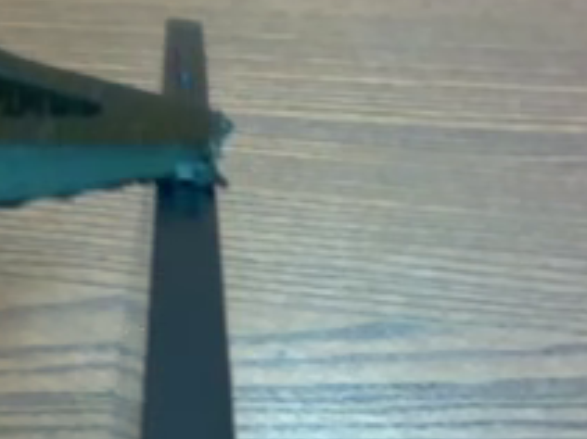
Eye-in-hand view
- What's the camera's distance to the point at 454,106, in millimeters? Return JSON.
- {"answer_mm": 431}
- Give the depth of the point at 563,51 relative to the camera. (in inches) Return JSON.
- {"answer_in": 17.8}
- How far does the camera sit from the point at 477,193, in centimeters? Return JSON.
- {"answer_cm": 41.0}
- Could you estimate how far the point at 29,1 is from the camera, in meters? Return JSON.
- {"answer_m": 0.434}
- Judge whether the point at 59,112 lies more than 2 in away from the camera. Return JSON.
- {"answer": true}
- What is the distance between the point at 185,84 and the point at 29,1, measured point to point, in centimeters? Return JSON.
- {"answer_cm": 31.9}
